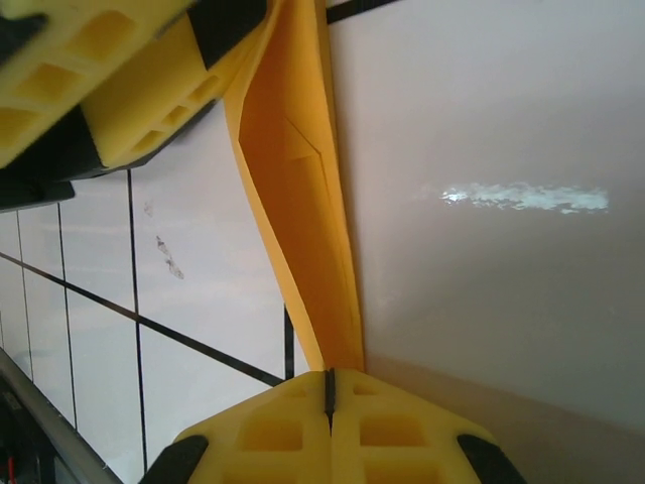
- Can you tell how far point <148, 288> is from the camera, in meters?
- Approx. 0.174 meters.
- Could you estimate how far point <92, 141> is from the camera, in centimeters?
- Approx. 11.0 centimeters.
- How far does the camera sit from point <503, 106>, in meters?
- Approx. 0.074 meters.
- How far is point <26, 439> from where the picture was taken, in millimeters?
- Approx. 319 millimeters.
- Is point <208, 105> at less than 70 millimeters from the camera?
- Nope.
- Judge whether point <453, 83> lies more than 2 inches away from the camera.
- Yep.
